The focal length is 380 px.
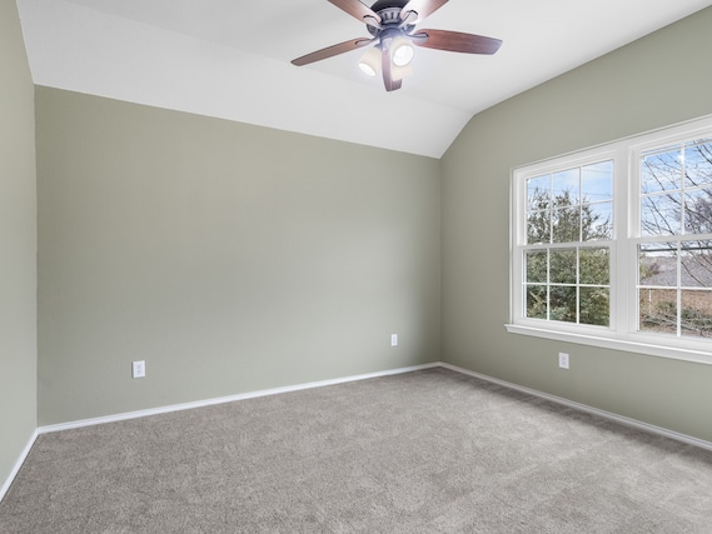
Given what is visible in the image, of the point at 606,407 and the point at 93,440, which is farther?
the point at 606,407

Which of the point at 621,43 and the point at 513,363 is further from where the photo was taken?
the point at 513,363

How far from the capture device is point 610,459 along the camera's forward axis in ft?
7.30

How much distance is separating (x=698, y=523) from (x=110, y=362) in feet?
11.1

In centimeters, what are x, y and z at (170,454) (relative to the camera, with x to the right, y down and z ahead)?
(-110, 111, 220)

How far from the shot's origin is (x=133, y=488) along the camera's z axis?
1.85 metres

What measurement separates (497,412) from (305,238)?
2.13 m

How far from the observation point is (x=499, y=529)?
162 centimetres

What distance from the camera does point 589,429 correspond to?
8.63 feet

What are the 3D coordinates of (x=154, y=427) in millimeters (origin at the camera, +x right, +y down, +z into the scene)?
(-1395, 1106, 2566)

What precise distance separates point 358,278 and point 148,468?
2319 millimetres

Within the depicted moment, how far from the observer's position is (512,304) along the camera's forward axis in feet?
11.7

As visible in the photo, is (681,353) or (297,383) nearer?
(681,353)

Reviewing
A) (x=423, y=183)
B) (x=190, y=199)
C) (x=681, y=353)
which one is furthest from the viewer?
(x=423, y=183)

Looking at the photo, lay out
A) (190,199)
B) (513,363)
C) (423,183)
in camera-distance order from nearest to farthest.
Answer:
(190,199) → (513,363) → (423,183)

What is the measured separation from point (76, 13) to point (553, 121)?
11.3 feet

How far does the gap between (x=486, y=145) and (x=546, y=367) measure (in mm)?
2126

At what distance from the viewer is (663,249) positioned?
2667 mm

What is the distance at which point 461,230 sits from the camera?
160 inches

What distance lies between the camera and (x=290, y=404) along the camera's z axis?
303cm

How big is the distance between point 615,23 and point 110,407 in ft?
14.0

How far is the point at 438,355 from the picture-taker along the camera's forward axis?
4.33 metres

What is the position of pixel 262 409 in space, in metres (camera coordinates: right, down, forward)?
(-0.73, 1.11, 2.92)
